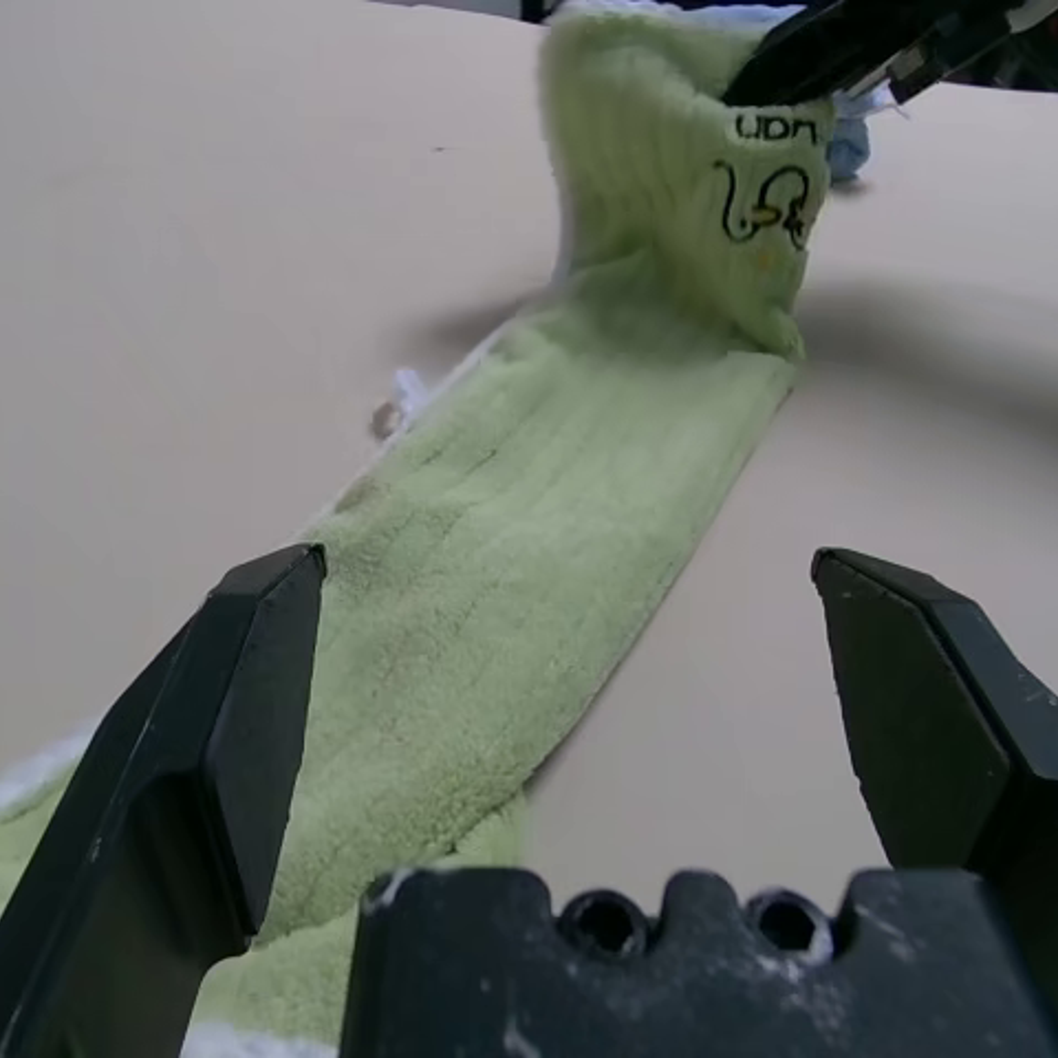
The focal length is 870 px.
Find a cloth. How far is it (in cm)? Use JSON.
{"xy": [519, 530], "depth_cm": 27.4}
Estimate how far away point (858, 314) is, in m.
0.387
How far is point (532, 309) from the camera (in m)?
0.362
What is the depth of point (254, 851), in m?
0.090
